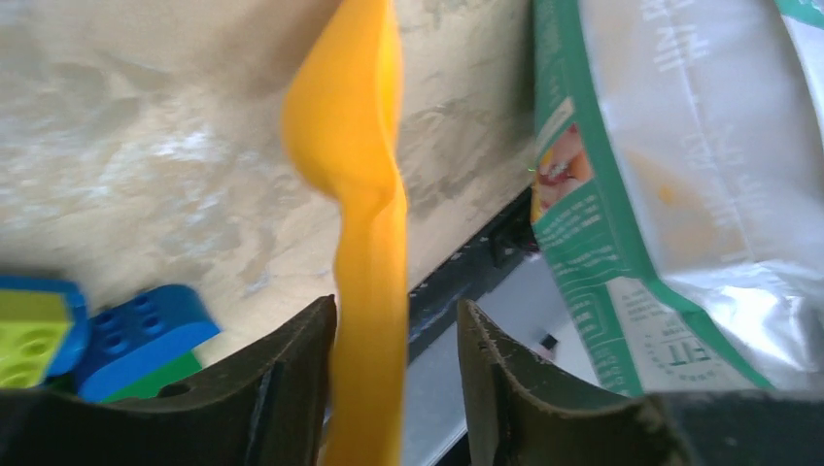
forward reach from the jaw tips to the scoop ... 5.4 centimeters
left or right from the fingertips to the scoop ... left
